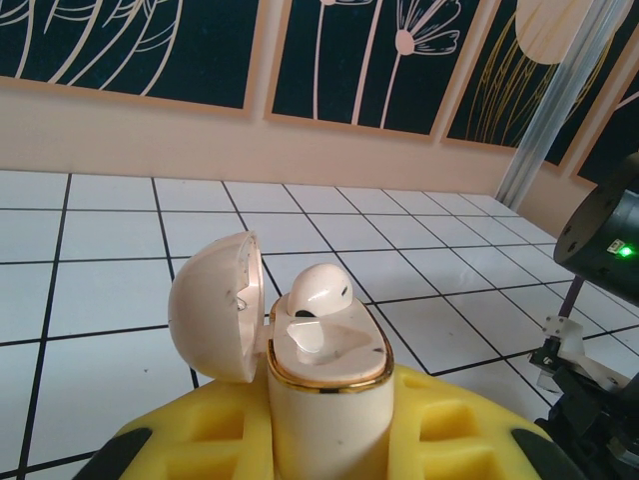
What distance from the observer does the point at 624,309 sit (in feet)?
1.837

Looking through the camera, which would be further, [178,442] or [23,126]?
[23,126]

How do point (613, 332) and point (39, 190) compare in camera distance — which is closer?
point (39, 190)

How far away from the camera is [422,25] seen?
1.975 ft

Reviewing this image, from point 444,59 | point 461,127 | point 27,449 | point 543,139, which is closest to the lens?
point 27,449

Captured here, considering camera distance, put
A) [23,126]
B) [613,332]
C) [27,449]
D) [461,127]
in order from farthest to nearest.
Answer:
1. [461,127]
2. [613,332]
3. [23,126]
4. [27,449]

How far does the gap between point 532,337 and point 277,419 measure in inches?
18.24

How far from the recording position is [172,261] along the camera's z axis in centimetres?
40.8

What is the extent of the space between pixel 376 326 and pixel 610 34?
0.906 m

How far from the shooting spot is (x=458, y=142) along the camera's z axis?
29.98 inches

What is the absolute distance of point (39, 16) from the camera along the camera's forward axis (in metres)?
0.421

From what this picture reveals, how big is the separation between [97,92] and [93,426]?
0.400m

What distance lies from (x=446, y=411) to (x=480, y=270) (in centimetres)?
52.9

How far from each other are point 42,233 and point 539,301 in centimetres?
59.3

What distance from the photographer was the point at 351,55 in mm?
583

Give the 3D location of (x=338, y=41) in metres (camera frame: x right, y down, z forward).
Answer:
(0.031, -0.287, 0.563)

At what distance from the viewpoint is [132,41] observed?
46.6 centimetres

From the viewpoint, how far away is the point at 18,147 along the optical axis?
47.5 cm

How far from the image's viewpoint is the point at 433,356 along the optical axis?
379 mm

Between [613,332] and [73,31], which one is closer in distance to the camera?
[73,31]

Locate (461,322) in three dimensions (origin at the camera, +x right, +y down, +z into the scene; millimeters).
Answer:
(160, 89, 437)

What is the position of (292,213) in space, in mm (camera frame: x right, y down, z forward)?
(-36, -41, 567)

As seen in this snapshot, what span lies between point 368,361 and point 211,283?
2.8cm
